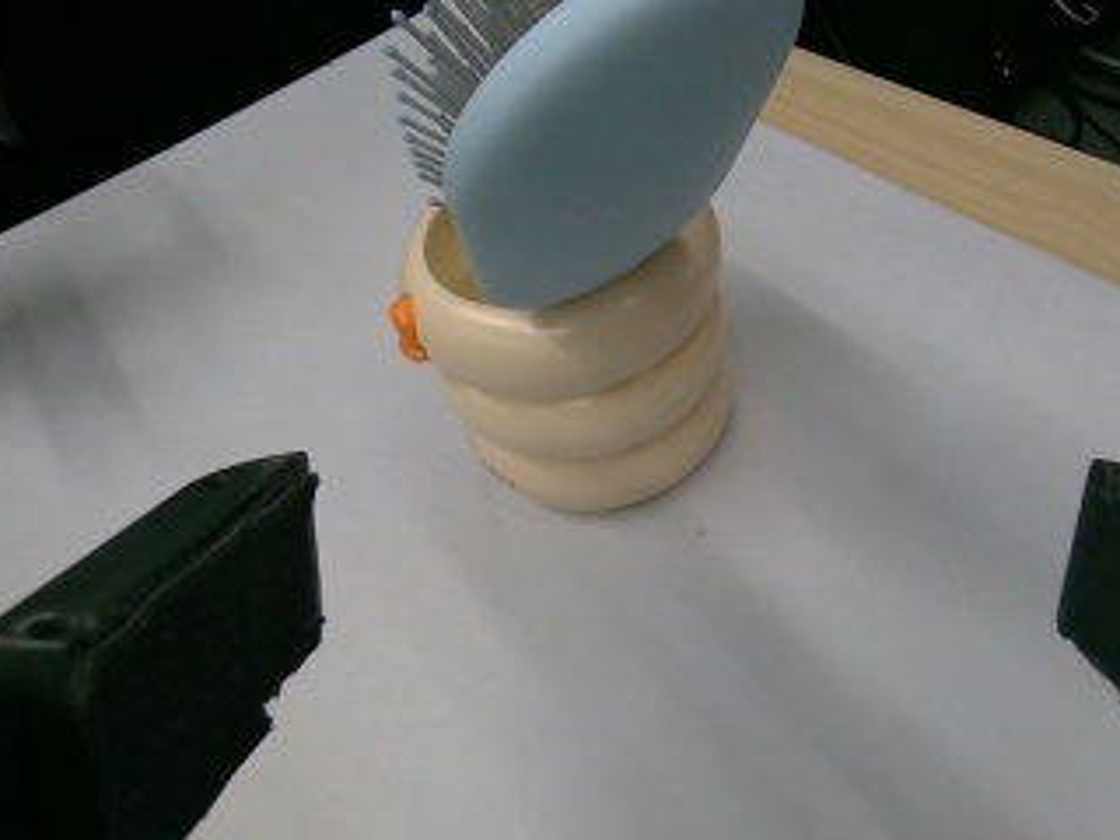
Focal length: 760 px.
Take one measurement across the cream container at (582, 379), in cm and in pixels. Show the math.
Actual size ≈ 9.9 cm
Opposite edges: (411, 358), (722, 358)
Size in pixels = 722 − 411 = 311 px
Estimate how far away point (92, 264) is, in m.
0.443
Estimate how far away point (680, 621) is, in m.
0.251
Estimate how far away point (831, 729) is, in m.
0.223
